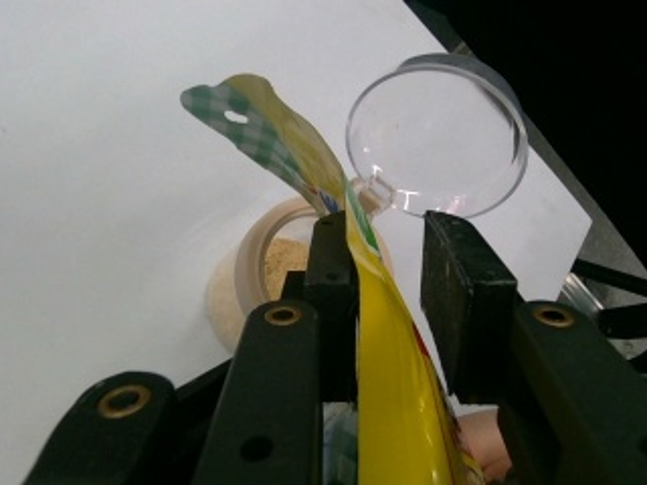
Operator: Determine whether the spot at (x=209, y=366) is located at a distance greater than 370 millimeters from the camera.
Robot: No.
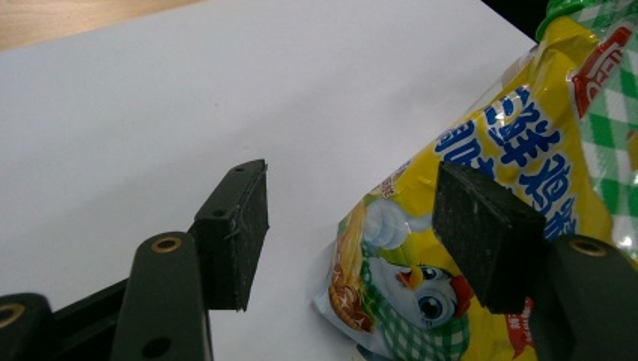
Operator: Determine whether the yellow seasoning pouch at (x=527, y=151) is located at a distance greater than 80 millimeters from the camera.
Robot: Yes.
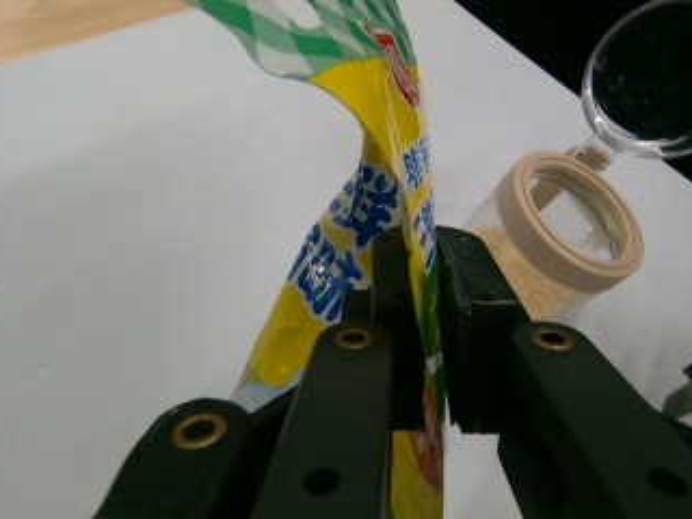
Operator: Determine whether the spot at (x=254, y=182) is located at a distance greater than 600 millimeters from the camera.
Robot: No.
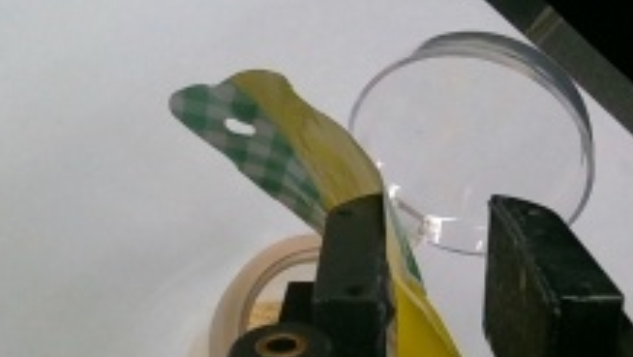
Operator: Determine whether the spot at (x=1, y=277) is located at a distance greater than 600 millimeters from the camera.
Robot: No.
